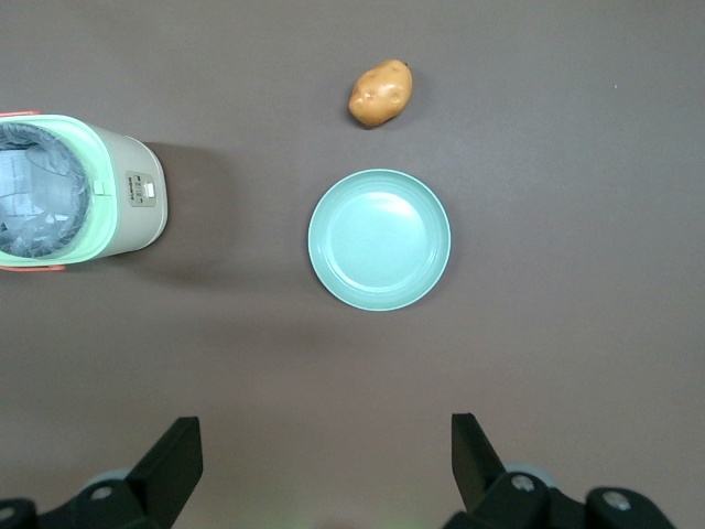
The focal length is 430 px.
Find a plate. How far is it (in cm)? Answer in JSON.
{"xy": [380, 228], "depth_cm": 60.2}
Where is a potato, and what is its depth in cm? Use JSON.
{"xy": [380, 96], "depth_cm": 53.8}
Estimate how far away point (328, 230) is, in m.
0.601
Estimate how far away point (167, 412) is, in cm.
65.9
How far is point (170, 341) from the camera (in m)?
0.644
